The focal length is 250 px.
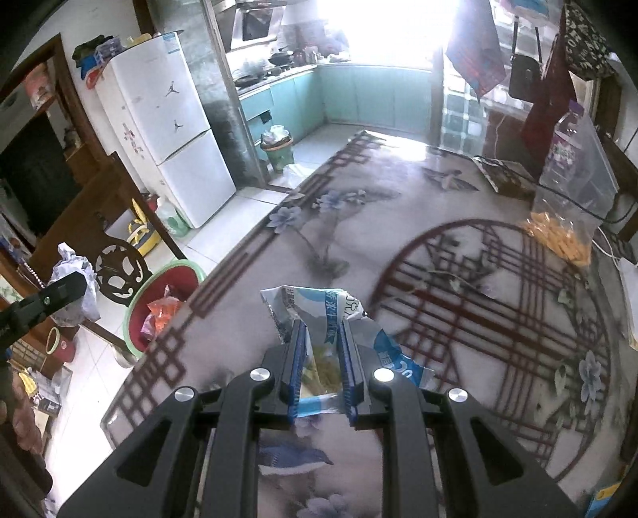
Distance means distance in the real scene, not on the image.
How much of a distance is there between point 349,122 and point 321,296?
9.470 ft

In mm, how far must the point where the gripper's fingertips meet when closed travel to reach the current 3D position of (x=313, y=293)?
24

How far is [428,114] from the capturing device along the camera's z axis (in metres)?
1.91

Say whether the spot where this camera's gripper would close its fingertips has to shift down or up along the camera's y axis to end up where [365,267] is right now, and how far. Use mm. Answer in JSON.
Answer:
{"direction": "up", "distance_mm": 38}

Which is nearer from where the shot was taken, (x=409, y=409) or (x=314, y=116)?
(x=409, y=409)

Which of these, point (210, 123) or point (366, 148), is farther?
point (210, 123)

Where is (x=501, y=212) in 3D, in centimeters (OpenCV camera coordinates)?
(33.8, -10.5, 35.6)

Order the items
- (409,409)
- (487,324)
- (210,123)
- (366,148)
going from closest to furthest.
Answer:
1. (409,409)
2. (487,324)
3. (366,148)
4. (210,123)

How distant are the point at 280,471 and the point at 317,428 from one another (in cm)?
6.6

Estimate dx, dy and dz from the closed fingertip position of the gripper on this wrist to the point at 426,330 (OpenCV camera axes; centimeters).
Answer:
(12.4, 3.7, 13.3)

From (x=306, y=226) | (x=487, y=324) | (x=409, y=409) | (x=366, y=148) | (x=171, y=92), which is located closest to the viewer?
(x=409, y=409)

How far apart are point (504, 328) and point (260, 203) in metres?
1.74

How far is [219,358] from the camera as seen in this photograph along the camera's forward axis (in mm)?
281

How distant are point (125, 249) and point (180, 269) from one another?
0.707ft

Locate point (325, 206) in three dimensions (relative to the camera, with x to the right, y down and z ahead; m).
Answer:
(0.011, -0.110, 0.423)

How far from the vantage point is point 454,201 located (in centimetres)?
38.7

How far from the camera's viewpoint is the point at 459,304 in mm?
274

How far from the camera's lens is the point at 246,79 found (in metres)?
1.56

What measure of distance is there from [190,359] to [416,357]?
28.7 centimetres

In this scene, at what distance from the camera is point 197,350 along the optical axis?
290 millimetres

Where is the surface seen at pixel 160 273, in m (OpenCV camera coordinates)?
(-0.397, 0.012, 0.518)

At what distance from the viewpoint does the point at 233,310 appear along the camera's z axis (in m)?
0.32

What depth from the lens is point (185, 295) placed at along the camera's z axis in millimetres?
562

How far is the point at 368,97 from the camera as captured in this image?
6.839ft

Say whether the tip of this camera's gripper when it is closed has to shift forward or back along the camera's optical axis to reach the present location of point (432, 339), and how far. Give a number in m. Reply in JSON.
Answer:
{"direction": "forward", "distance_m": 0.126}

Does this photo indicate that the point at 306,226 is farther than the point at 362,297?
Yes

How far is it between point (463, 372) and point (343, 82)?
109.86 inches
